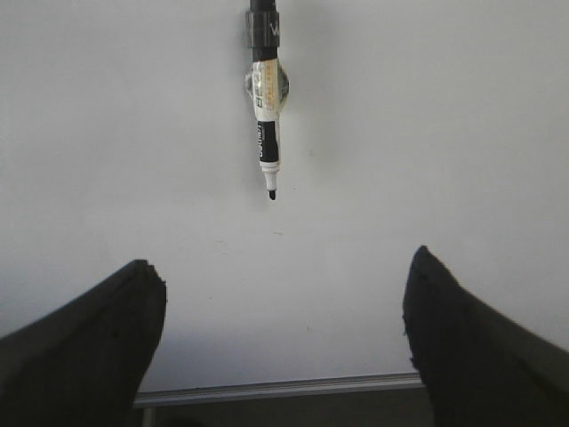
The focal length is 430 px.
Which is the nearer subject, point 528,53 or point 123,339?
point 123,339

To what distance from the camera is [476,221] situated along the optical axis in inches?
13.63

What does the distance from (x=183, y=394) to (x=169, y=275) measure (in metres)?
0.129

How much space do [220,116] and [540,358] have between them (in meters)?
0.267

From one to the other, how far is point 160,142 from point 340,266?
0.173 m

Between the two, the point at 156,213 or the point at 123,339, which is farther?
the point at 156,213

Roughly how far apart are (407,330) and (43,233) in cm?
31.5

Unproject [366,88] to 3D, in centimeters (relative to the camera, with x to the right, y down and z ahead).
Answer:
(5.7, -7.3, 30.4)

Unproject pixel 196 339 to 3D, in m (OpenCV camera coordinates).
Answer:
(-0.078, 0.129, 0.387)

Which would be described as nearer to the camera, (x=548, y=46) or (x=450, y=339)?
(x=450, y=339)

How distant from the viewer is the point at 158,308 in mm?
111

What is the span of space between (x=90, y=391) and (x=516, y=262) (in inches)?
14.25

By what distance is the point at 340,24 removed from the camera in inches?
11.33

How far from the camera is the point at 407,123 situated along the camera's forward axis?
1.031 feet

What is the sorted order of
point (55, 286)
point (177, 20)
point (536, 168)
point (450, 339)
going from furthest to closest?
point (55, 286) → point (536, 168) → point (177, 20) → point (450, 339)

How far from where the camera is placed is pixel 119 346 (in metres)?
0.092

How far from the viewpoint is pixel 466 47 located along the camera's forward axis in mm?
296

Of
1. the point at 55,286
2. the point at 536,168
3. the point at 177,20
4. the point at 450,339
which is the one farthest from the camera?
the point at 55,286

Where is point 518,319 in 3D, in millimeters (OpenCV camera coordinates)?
(205, 111, 387)

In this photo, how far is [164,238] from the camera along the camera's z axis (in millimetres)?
346

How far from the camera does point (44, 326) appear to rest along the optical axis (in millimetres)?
78

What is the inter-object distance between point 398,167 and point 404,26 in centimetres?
9.9

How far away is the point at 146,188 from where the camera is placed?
1.080 feet
